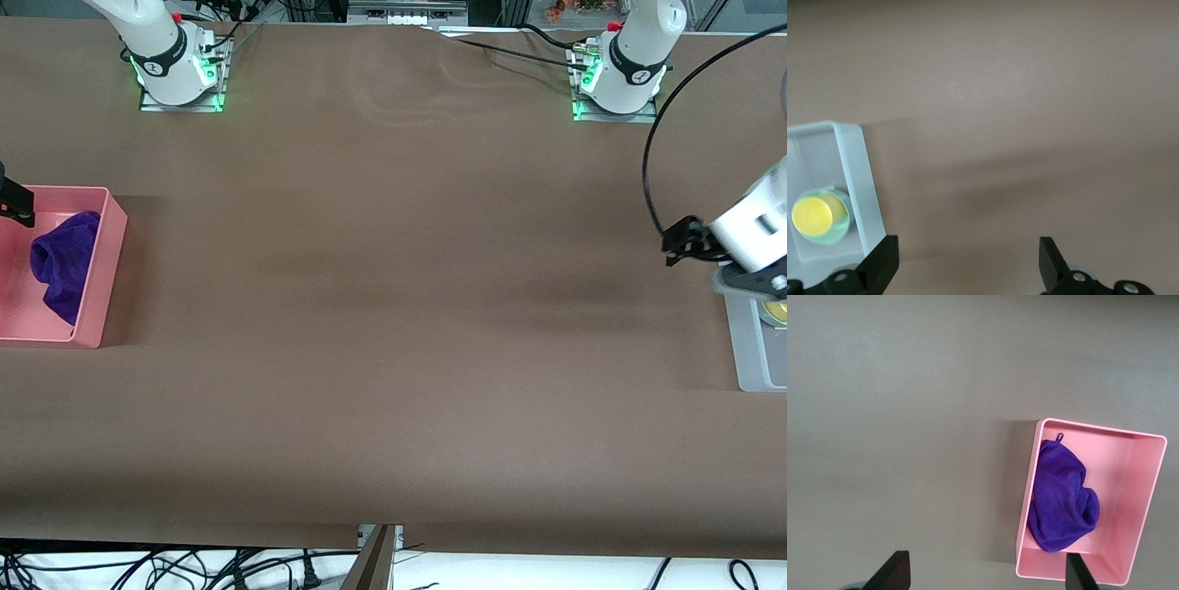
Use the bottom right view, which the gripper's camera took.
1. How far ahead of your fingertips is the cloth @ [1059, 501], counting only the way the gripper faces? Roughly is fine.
The cloth @ [1059, 501] lies ahead of the gripper tips, along the gripper axis, by 40 centimeters.
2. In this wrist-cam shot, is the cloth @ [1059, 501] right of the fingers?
Yes
